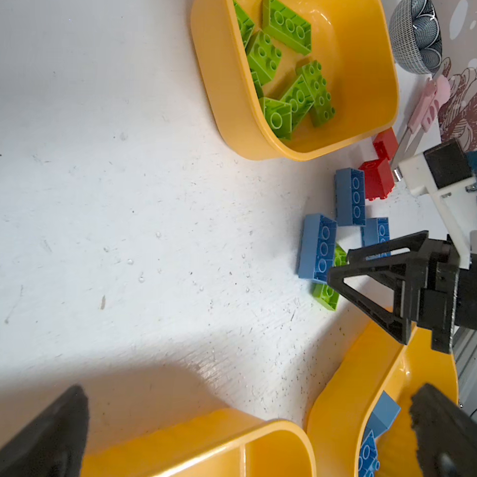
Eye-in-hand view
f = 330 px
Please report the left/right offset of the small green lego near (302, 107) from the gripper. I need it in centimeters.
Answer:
Something like 6.0 cm right.
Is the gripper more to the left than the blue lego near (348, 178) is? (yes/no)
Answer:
yes
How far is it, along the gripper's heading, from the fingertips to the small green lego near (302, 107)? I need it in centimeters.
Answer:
30.1 cm or so.
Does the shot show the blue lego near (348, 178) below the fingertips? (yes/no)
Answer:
No.
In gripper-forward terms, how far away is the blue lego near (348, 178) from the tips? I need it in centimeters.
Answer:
About 29.9 cm, forward only.
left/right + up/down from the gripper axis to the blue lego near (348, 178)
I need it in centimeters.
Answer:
Move 11.8 cm right and 5.6 cm down.
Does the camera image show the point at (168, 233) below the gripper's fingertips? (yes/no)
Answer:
No.
